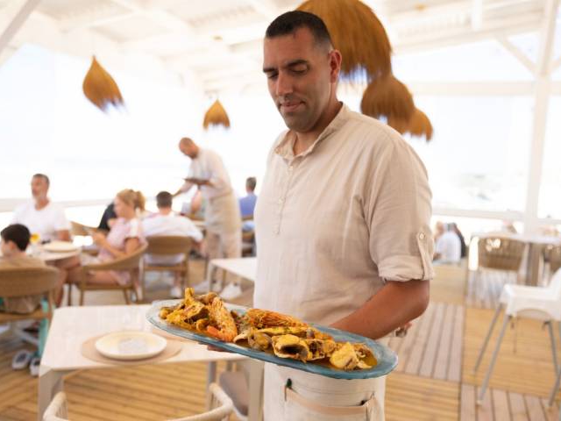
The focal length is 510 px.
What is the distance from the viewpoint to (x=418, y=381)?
384cm

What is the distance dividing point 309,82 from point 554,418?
3.22m

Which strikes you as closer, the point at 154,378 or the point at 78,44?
the point at 154,378

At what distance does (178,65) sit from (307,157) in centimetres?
869

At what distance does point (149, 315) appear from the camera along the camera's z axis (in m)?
1.21

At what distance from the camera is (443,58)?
9593 millimetres

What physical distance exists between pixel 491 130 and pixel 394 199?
908 centimetres

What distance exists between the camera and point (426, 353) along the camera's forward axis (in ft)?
14.7

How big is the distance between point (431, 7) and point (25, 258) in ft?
22.5

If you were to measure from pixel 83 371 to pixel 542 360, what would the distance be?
372 cm

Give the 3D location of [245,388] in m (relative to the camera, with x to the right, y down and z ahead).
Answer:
(-0.16, 0.83, 2.40)

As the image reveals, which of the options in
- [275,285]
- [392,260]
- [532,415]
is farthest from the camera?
[532,415]

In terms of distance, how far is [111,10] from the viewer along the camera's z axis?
20.8ft

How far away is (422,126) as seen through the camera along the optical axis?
5.21 m

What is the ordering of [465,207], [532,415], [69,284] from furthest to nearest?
1. [465,207]
2. [69,284]
3. [532,415]

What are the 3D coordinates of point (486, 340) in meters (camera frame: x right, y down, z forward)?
(1.57, 0.99, 3.94)

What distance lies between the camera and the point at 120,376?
140 inches

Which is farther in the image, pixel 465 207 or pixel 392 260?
pixel 465 207

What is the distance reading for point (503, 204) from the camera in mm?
9328

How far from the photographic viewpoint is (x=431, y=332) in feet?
16.6

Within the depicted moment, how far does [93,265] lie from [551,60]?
8129 mm

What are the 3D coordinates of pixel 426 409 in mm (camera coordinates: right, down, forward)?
(956, 1301, 3380)

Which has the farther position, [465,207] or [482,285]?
[465,207]
